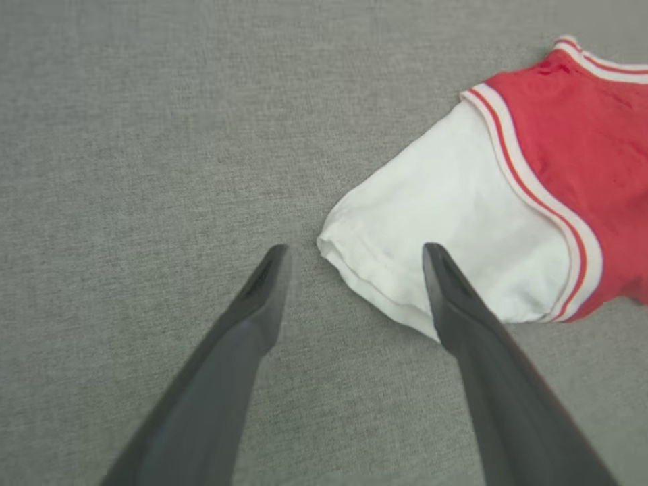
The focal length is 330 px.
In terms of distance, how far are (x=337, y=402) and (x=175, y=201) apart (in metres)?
0.112

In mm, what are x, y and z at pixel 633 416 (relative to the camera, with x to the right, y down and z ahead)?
(179, 102, 175)

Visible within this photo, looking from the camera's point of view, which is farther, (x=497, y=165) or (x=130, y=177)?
(x=497, y=165)

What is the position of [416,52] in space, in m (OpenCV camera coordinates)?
(0.053, -0.109, 0.179)

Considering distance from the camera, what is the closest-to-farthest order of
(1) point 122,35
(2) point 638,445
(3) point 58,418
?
(3) point 58,418, (1) point 122,35, (2) point 638,445

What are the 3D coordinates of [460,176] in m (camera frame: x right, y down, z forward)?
(0.071, -0.034, 0.165)

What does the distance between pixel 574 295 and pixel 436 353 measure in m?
0.075

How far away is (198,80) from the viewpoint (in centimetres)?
15.5

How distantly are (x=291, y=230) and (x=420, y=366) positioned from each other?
88 mm

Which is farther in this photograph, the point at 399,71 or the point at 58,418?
the point at 399,71

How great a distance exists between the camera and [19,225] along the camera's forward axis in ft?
0.438

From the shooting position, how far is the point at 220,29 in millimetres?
162

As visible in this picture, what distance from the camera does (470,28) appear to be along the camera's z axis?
0.191 m

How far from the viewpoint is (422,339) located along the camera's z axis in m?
0.155

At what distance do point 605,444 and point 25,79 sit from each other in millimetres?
343

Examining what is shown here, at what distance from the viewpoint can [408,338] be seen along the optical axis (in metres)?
0.154

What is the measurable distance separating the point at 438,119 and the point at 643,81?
0.163 m

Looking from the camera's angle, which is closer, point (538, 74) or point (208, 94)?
point (208, 94)

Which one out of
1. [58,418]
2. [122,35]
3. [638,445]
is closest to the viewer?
[58,418]

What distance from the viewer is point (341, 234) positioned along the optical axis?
14.9 centimetres

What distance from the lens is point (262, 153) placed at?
6.04 inches

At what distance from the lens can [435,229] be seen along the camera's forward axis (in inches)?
6.20

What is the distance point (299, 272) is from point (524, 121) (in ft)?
0.490
